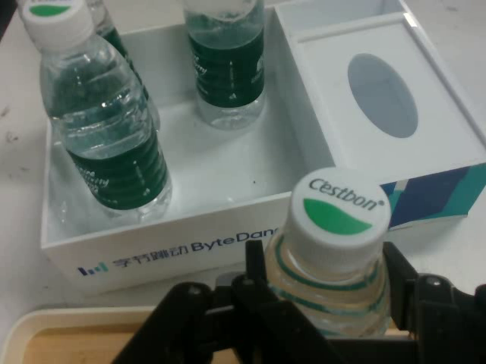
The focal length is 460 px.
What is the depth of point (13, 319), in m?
0.340
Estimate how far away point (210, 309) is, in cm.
13.2
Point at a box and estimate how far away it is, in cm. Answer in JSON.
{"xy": [363, 96], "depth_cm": 34.4}
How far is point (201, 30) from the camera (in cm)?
34.2
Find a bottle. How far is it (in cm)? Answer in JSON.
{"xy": [225, 28], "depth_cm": 33.6}
